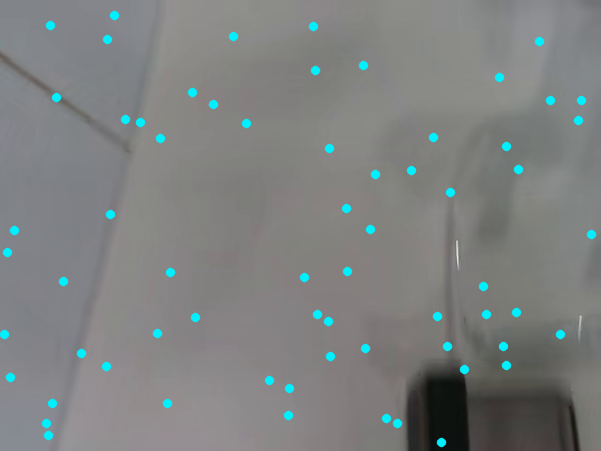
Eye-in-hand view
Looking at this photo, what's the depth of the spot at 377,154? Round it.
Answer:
41 centimeters
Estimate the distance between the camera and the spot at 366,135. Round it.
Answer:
42 centimeters
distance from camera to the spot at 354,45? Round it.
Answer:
46 centimeters
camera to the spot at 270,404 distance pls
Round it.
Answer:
38 centimeters
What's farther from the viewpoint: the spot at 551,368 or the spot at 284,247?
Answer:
The spot at 284,247
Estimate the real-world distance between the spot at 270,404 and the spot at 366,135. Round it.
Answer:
20 centimeters
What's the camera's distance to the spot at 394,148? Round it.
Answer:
41 centimeters
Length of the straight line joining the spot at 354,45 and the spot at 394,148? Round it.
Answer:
10 centimeters
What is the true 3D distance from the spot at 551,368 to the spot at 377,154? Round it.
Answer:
18 centimeters
